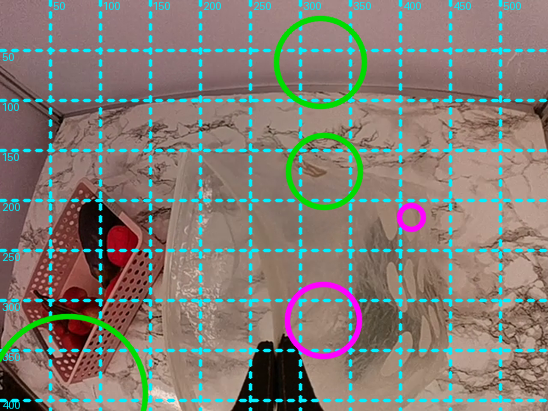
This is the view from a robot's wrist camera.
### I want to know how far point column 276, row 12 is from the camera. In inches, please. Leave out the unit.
13.9

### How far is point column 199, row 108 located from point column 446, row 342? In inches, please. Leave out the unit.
21.4

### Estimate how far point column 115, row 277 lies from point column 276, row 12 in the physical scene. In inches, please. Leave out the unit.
17.9

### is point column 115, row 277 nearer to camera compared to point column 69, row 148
yes

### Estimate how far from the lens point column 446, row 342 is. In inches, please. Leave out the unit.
11.3

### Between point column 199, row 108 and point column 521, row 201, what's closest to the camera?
point column 521, row 201

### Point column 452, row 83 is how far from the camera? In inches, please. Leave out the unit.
15.1

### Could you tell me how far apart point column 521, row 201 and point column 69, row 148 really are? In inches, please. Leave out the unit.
36.3

